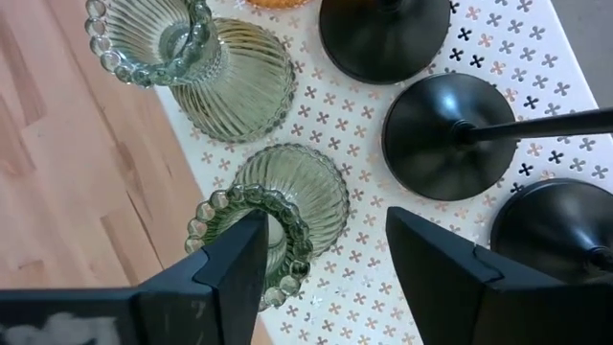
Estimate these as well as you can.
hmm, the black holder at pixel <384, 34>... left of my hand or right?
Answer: The black holder at pixel <384, 34> lies to the gripper's right.
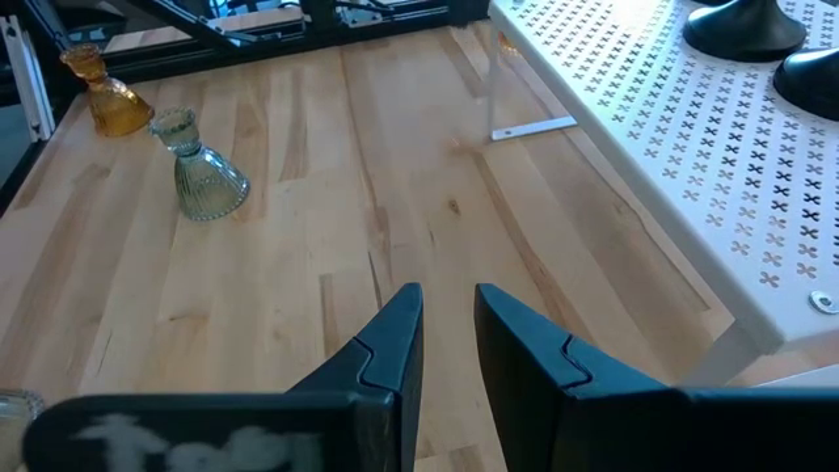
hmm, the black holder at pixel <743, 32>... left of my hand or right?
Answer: The black holder at pixel <743, 32> lies to the gripper's right.
